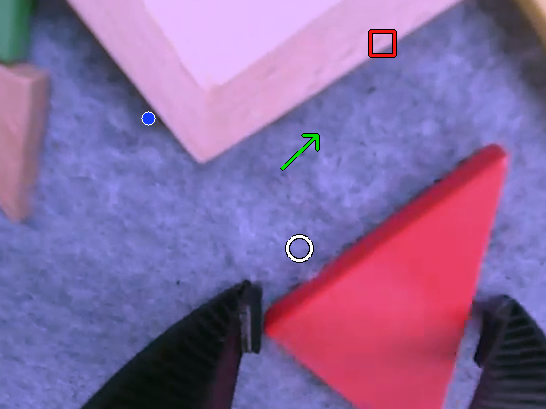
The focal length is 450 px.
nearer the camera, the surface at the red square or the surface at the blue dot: surface at the red square
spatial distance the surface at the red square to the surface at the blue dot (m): 0.051
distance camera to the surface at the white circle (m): 0.110
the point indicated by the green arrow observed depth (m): 0.096
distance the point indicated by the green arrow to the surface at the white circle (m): 0.029
